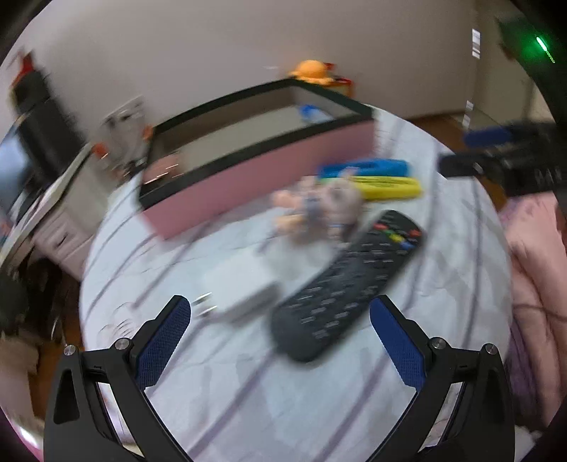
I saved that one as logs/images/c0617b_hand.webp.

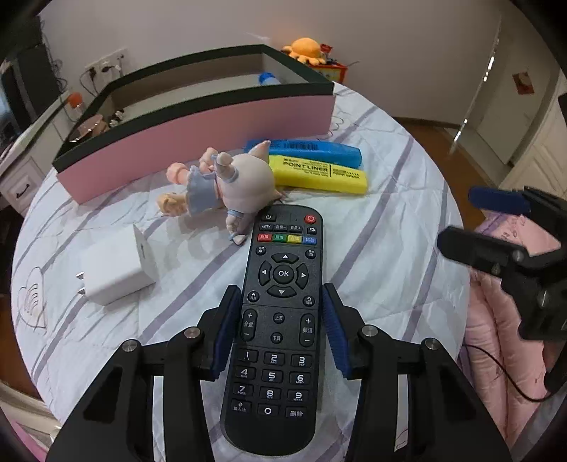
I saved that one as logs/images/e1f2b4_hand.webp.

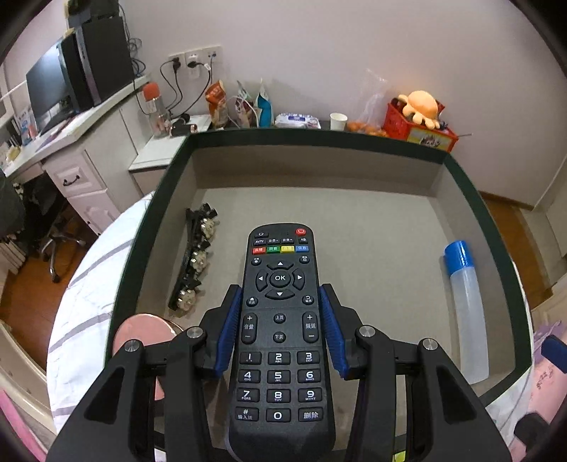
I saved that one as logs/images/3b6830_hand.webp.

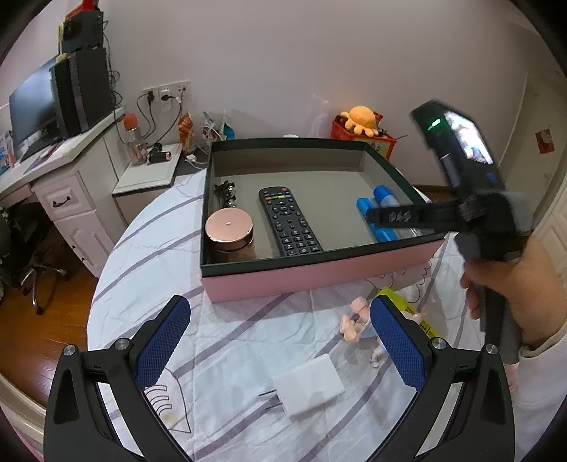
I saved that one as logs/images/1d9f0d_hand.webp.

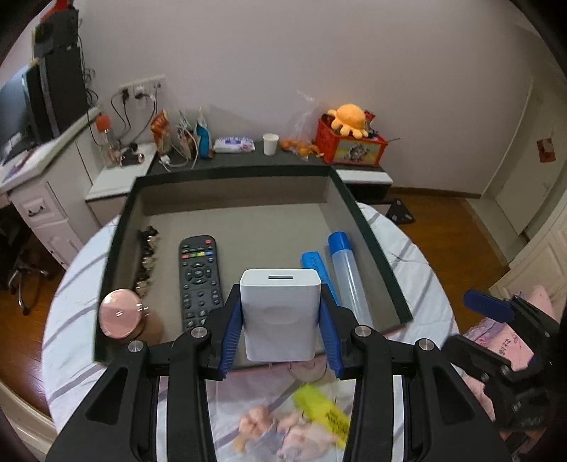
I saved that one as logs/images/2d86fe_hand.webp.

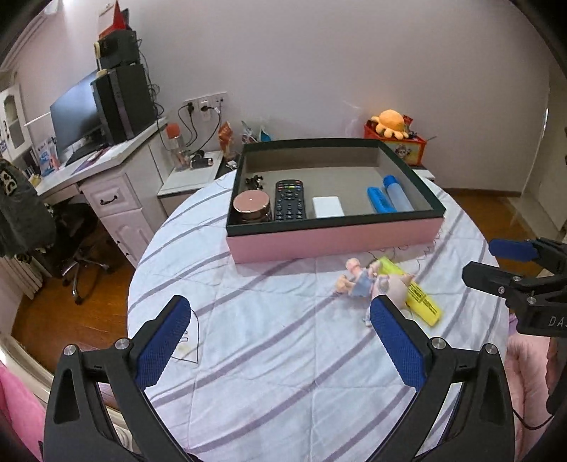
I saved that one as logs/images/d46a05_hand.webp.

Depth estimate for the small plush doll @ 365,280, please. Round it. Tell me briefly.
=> Maybe 8 inches.
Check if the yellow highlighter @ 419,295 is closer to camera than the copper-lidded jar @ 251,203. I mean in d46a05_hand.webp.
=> yep
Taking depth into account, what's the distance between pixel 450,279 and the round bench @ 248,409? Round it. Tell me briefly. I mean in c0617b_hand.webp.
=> Roughly 7 inches in a straight line.
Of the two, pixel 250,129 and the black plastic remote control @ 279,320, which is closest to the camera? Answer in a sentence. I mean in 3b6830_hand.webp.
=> The black plastic remote control @ 279,320 is nearer the lens.
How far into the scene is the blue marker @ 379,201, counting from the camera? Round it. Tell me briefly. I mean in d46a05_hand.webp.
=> Roughly 12 inches from the viewpoint.
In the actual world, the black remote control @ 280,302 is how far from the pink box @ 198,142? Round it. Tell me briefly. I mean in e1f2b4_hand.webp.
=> Roughly 6 inches in a straight line.
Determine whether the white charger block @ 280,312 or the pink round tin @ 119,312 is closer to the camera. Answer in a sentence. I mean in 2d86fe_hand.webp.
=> Pretty sure it's the white charger block.
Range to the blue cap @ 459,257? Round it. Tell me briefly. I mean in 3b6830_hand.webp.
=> Roughly 5 inches.
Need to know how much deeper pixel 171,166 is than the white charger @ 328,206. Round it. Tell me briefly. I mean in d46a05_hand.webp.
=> 32 inches more distance.
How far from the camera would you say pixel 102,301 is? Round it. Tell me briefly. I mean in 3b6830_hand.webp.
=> About 5 inches from the camera.
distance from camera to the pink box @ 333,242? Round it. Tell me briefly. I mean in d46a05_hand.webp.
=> 10 inches or so.
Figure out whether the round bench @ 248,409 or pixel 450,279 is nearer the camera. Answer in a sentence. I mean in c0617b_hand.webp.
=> The closer one is the round bench @ 248,409.
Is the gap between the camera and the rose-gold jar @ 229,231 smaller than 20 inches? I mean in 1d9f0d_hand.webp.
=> yep
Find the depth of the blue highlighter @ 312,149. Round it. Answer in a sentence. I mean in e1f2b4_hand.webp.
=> The camera is 7 inches from the blue highlighter @ 312,149.
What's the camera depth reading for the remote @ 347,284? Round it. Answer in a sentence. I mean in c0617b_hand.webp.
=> It's roughly 6 inches from the lens.
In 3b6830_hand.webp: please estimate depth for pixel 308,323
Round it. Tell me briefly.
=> Depth: 4 inches.
